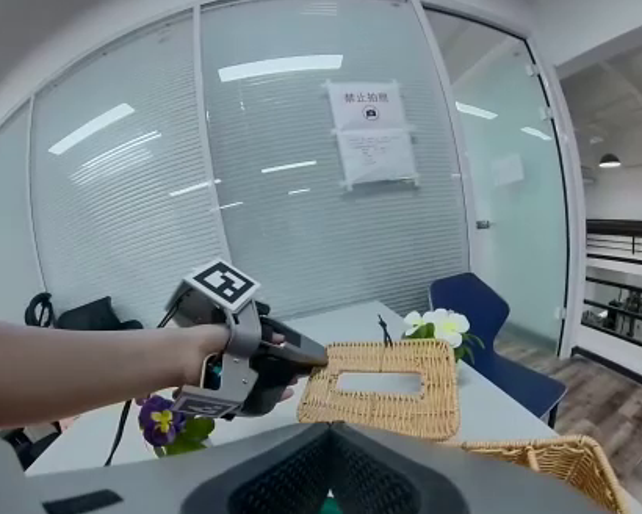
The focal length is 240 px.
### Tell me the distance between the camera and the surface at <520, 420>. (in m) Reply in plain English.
I'd say 0.224 metres.

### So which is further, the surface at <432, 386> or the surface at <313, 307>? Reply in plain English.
I think the surface at <313, 307>.

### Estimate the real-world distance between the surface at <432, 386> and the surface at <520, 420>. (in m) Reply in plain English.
I get 0.197 metres.

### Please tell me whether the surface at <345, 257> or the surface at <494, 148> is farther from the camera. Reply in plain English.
The surface at <494, 148>, it's more distant.

